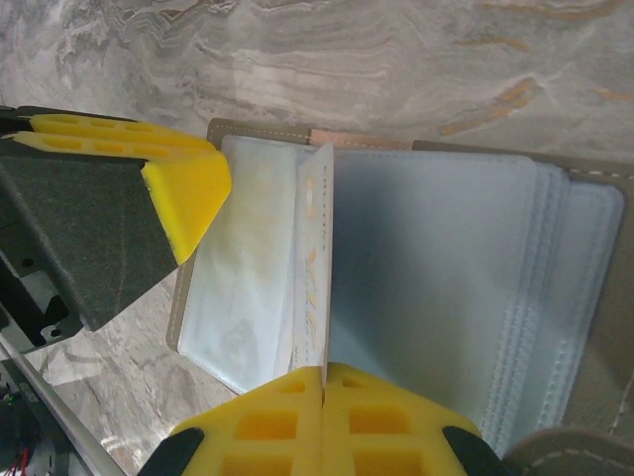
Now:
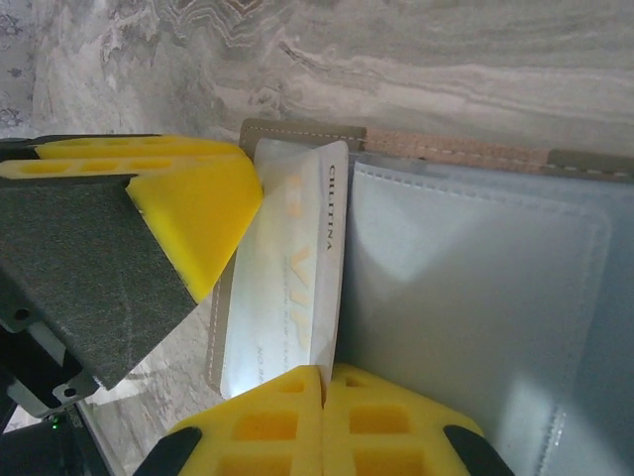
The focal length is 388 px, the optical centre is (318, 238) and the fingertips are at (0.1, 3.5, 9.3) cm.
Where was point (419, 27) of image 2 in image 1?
[272, 30]
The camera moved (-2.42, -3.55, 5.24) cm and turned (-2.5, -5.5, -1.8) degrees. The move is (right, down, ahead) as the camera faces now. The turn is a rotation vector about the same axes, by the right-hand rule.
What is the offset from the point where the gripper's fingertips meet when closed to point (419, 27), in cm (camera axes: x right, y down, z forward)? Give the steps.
In image 1: (272, 30)
Lens distortion: small
Corrected for the turn = (272, 30) rotated by (2.5, 5.5, 1.8) degrees = (316, 8)
Shift in x = 316 - 419 = -103 px
Pixels from centre = 316 - 318 = -2 px
Depth = (focal length * move right - pixels from centre * move ahead) / shift = (388 * (-2.42) - (-2) * 5.24) / (-103) = (-938.96 - (-10.48)) / (-103) = -928.48 / (-103) = 9.0 cm
Right of the camera = (x - centre x) * depth / focal length = (419 - 318) * 9.0 / 388 = 2.3 cm
Down from the camera = (y - centre y) * depth / focal length = (27 - 238) * 9.0 / 388 = -4.9 cm
Offset = (right, down, depth) - fingertips = (2.3, -4.9, 9.0) - (0.1, 3.5, 9.3) = (2.2, -8.4, -0.3) cm
Would closing now pinch that exact spot? no
